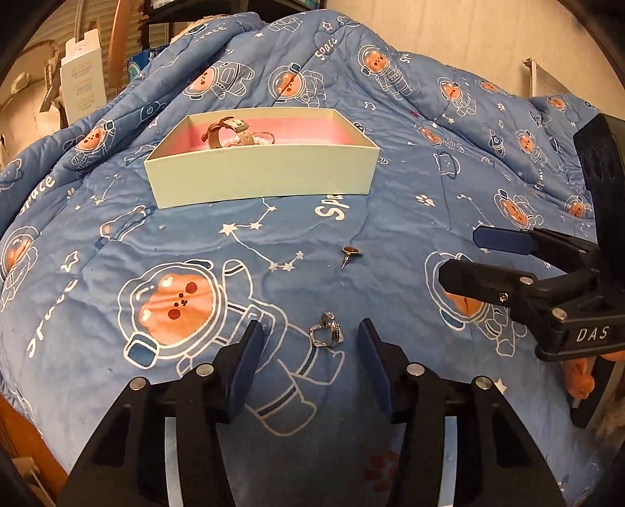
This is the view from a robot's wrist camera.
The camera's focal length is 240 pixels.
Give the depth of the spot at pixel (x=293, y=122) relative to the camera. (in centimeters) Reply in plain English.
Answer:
The estimated depth of the spot at pixel (x=293, y=122) from the camera is 28.3 cm.
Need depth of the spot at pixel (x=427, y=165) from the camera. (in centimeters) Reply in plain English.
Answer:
In this image, the depth of the spot at pixel (x=427, y=165) is roughly 29.1 cm.
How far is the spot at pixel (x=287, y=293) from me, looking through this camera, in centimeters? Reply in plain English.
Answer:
The spot at pixel (x=287, y=293) sits 13.7 cm from the camera.
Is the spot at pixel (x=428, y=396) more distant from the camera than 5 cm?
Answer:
yes
